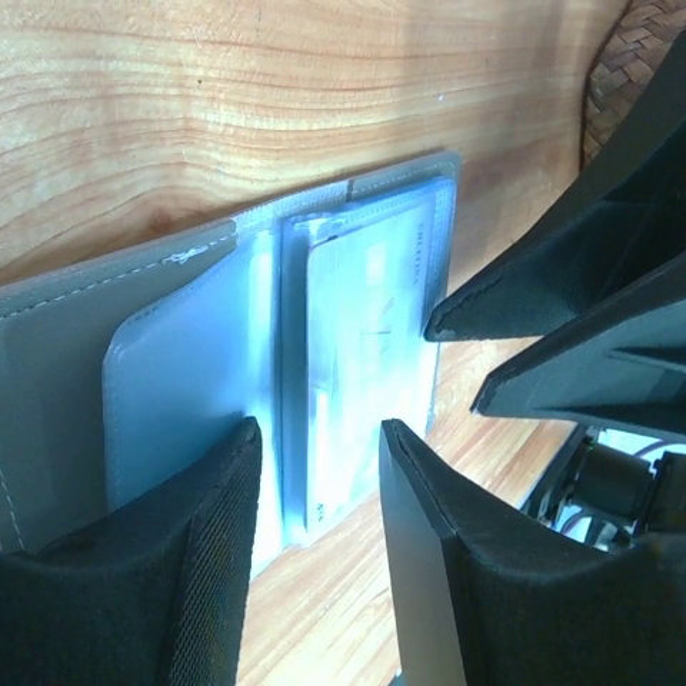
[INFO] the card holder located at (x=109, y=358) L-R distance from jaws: 0.035 meters to the left.
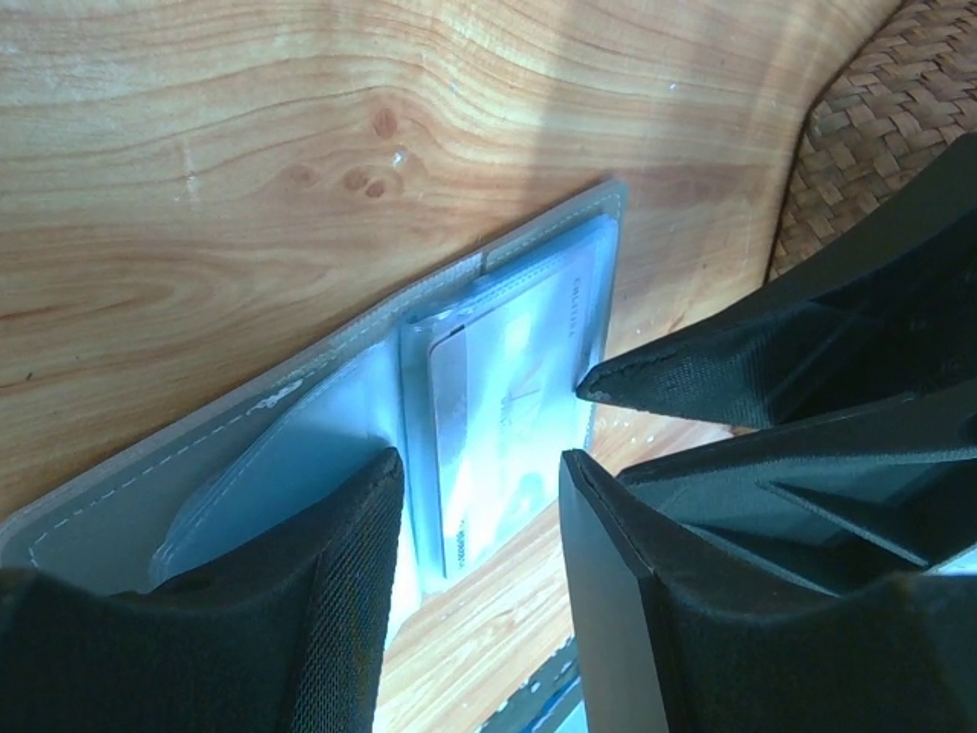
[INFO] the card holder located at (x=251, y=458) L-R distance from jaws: 0.040 meters to the left.
